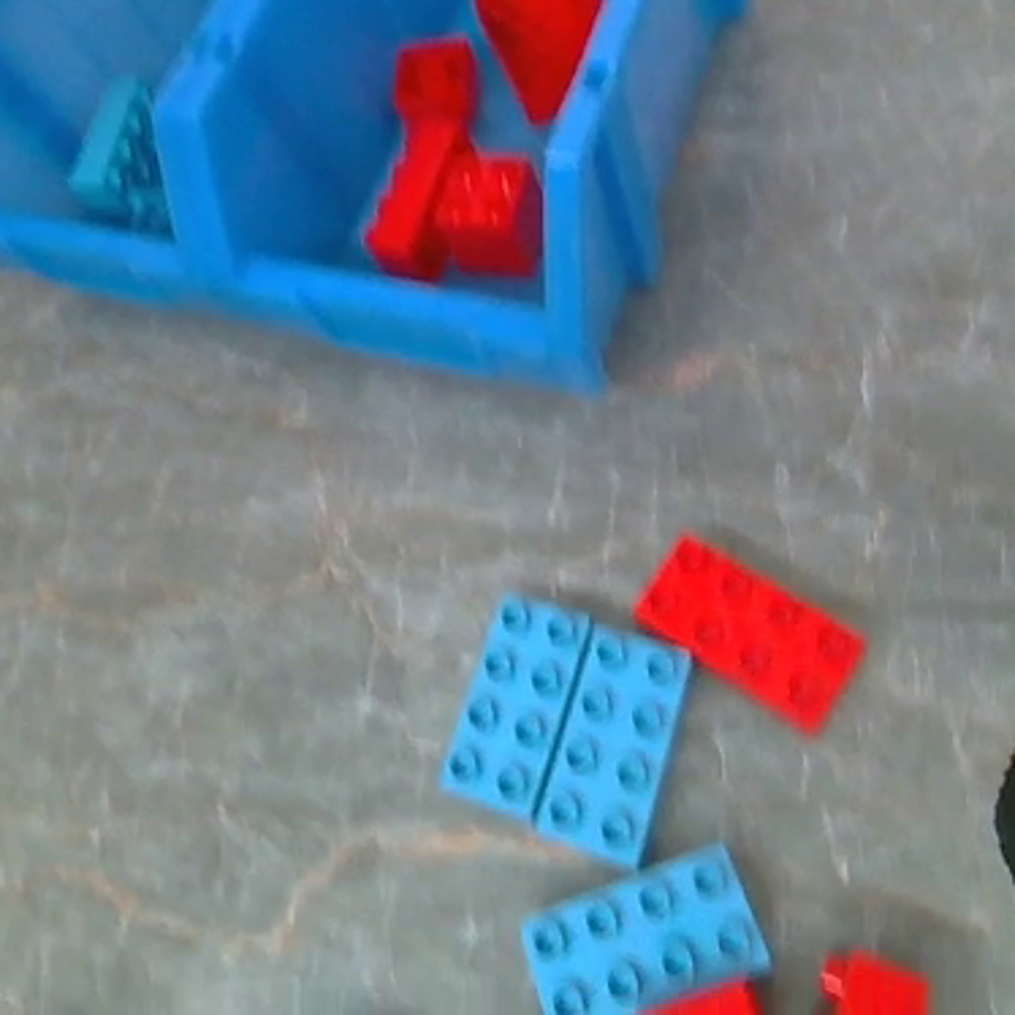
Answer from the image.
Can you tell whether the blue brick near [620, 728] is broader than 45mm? Nope
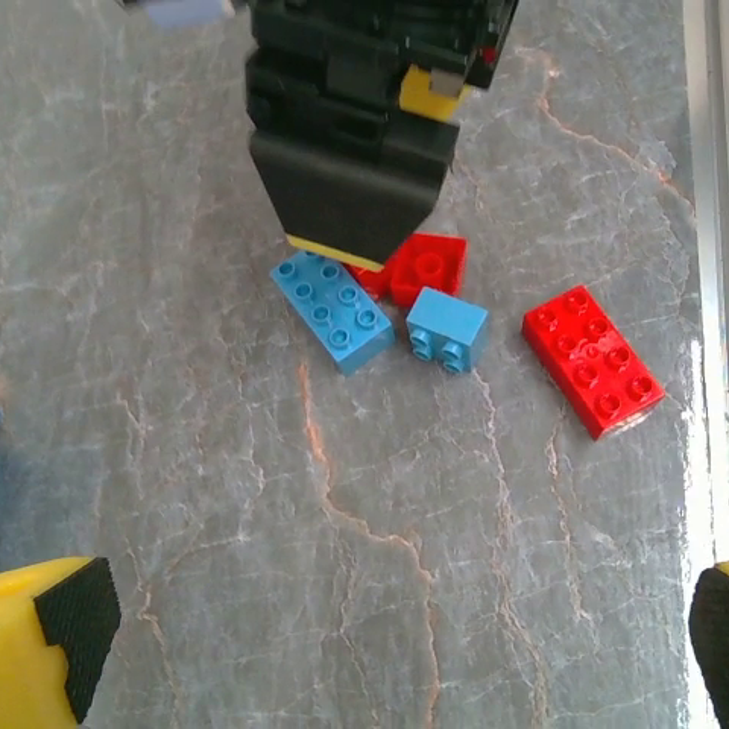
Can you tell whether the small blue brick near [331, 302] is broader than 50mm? Nope
